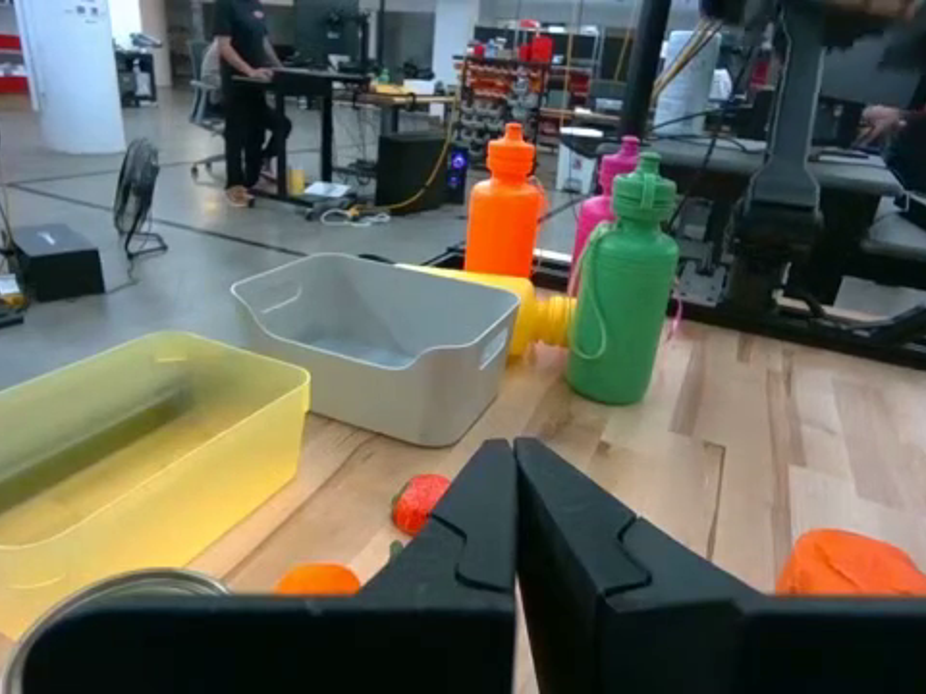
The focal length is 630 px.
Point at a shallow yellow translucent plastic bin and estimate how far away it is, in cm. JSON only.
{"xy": [76, 480], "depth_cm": 36.2}
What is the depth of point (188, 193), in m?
4.798
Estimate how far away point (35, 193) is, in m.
4.336
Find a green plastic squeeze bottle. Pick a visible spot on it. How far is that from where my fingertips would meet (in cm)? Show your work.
Where the fingertips would meet: at (514, 462), depth ≈ 11.0 cm
Green plastic squeeze bottle: at (629, 263), depth ≈ 46.6 cm
Forward = object depth - fingertip depth = 46.6 - 11.0 = 35.6 cm
Right of the fingertips ≈ 11.9 cm
Down from the fingertips ≈ -8.6 cm
Distance = √(forward² + right² + down²) = √(35.6² + 11.9² + (-8.6)²) = 38.5 cm
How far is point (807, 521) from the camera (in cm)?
39.4
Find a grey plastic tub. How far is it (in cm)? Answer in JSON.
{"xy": [394, 330], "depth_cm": 55.7}
